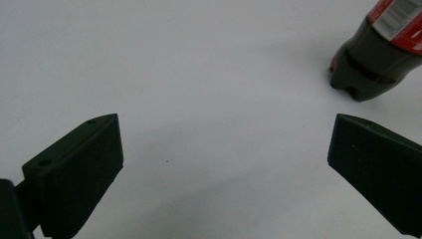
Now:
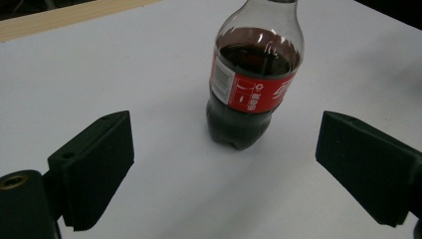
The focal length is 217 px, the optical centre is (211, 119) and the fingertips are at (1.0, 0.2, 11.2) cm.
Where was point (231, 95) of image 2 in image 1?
[405, 28]
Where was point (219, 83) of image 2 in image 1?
[394, 15]
